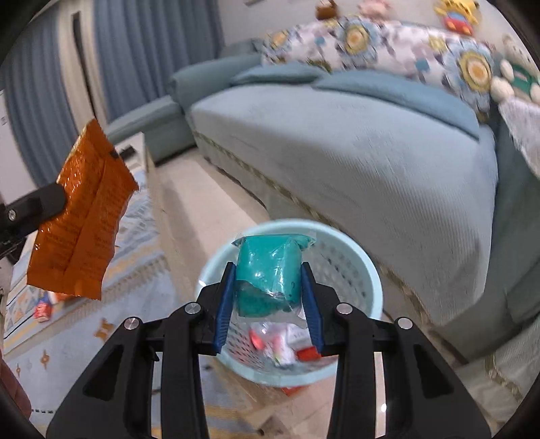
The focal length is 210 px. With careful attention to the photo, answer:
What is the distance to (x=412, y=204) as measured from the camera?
0.295 m

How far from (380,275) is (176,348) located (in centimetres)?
50.2

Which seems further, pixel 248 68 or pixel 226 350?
pixel 248 68

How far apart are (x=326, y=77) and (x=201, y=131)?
2.452 feet

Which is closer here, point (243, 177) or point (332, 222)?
point (332, 222)

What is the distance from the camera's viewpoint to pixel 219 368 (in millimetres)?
161

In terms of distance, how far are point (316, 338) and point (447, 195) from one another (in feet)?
1.137

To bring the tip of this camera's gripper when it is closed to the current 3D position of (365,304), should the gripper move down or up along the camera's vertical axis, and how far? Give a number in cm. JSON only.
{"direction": "down", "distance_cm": 9.1}

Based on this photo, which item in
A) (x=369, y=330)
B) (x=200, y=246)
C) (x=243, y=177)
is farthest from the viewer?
(x=243, y=177)

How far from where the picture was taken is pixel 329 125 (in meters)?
0.462

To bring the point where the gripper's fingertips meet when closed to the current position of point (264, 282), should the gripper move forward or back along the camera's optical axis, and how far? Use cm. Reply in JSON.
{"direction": "back", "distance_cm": 2.4}

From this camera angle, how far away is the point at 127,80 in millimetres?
1488

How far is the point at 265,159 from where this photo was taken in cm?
64.6

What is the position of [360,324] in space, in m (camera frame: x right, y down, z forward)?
(0.033, 0.038, 0.065)

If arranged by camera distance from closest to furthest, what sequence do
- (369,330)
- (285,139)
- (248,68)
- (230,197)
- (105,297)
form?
(369,330), (105,297), (285,139), (230,197), (248,68)

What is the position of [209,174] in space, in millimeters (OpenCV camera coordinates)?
(-358, -269, 1186)

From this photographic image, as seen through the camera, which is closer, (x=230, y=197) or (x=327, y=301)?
(x=327, y=301)

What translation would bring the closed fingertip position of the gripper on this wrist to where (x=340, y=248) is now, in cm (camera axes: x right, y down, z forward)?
(11.9, 1.2, 20.8)

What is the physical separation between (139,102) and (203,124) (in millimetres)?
1552

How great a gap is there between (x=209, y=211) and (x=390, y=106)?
85.3cm

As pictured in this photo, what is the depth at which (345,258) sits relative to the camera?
1.098 ft

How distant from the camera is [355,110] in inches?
19.72

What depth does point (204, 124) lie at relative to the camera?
0.983 metres

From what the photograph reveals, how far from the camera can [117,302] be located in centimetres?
21.4

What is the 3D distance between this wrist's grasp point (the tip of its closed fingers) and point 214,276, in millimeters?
216

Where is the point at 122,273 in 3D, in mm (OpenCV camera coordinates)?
(-223, 81, 251)

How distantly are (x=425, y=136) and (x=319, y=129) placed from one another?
26.8cm
